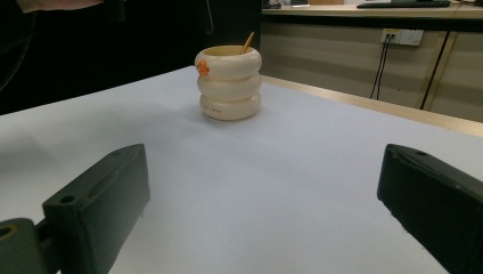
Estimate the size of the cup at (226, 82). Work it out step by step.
True size ≈ 9.7 cm
Edge pixels: (197, 84), (260, 81)
Size in the image = √((260 - 197)² + (84 - 81)²) = 63 px
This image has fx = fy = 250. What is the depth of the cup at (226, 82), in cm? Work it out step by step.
Distance from the camera = focal length × true size / size in the image = 250 × 9.7 / 63 = 38.5 cm
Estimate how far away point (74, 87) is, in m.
0.783
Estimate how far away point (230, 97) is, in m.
0.364
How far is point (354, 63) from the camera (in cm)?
140.2
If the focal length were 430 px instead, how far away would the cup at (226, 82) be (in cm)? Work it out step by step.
Distance from the camera = focal length × true size / size in the image = 430 × 9.7 / 63 = 66.2 cm
